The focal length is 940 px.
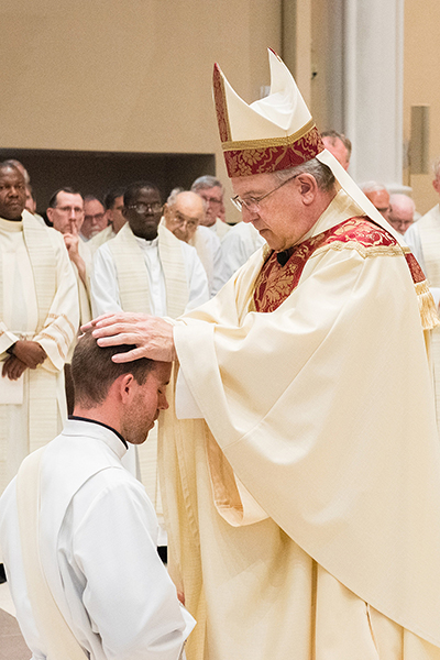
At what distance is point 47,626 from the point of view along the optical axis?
2189 millimetres

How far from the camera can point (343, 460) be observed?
266cm

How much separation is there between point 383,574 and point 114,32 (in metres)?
11.1

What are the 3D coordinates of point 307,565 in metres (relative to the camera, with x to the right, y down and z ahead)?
(0.26, 0.69, 2.74)

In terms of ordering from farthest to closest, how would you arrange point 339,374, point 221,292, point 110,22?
point 110,22
point 221,292
point 339,374

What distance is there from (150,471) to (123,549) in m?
4.16

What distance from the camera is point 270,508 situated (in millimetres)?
2680

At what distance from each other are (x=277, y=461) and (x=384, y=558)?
418 millimetres

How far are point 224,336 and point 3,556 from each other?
86 cm

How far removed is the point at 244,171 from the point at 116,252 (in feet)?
12.4

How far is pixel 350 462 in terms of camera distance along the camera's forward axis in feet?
8.73

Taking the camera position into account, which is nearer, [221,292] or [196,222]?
[221,292]

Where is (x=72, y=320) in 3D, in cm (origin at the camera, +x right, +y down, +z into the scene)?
(-95, -6, 600)

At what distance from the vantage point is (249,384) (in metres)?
2.66

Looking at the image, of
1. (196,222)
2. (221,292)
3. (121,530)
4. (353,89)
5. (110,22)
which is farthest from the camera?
(110,22)

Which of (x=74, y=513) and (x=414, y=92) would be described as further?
(x=414, y=92)

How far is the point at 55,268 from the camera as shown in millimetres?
6043

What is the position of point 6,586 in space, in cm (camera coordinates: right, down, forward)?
(-123, 147, 538)

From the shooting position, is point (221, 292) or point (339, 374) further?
point (221, 292)

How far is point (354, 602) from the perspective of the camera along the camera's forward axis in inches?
105

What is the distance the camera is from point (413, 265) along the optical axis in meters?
3.07

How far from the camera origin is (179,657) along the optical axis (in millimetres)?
2240

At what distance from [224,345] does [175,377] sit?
205 mm
